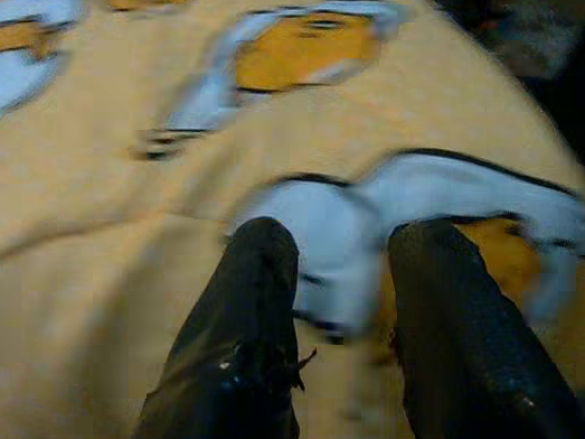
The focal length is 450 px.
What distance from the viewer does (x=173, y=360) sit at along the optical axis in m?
0.07

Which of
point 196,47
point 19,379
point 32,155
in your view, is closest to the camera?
point 19,379

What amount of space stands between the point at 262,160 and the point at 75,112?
142 millimetres

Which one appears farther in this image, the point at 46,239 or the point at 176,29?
the point at 176,29

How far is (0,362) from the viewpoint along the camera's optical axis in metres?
0.24

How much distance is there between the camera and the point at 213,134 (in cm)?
29.4

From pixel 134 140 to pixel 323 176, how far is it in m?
0.12

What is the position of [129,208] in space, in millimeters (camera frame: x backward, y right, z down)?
(-266, -94, -6)

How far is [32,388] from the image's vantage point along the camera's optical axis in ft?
0.78

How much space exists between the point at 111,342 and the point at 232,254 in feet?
0.65

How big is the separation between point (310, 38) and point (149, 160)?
17.4 centimetres

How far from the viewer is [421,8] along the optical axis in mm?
412

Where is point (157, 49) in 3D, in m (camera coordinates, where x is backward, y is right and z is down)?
(-0.367, -0.110, -0.138)

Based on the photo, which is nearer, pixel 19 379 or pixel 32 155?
pixel 19 379

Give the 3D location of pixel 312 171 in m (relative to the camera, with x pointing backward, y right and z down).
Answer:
(-0.280, 0.012, -0.029)

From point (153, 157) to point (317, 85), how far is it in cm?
12.5

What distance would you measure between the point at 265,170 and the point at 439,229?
19.9cm

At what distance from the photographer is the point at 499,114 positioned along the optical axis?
30.9 centimetres

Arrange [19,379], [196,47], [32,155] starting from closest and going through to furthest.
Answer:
[19,379] → [32,155] → [196,47]

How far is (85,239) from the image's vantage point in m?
0.26

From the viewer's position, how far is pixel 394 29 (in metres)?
0.38

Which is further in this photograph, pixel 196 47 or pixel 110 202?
pixel 196 47

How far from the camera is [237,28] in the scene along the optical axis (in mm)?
383
